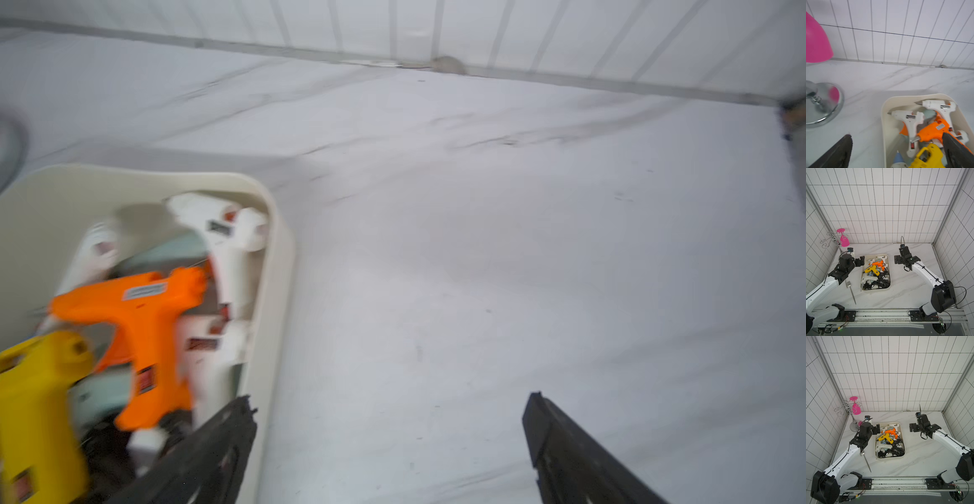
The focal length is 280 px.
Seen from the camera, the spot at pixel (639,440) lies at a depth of 9.6 inches.
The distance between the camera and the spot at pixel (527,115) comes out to 13.8 inches.
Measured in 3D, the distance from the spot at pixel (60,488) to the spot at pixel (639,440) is 16.5 inches.
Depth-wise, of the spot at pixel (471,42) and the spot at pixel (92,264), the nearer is the spot at pixel (92,264).
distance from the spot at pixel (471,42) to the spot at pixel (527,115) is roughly 4.5 inches
